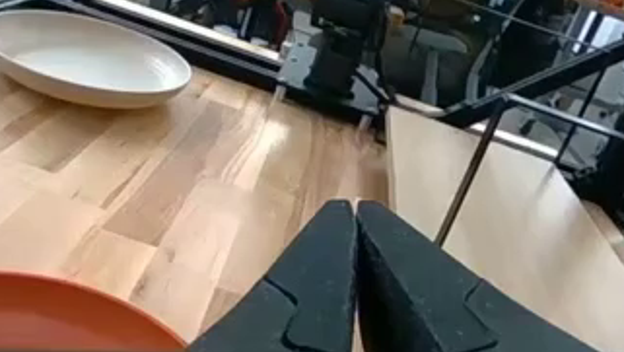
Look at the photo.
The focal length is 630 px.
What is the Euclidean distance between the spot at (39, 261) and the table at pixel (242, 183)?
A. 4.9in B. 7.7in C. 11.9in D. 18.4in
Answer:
B.
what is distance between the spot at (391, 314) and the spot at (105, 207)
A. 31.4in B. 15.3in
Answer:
B.
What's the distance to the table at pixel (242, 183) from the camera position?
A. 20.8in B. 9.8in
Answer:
A.
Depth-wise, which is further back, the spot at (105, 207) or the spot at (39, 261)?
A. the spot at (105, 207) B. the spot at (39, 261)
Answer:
A.
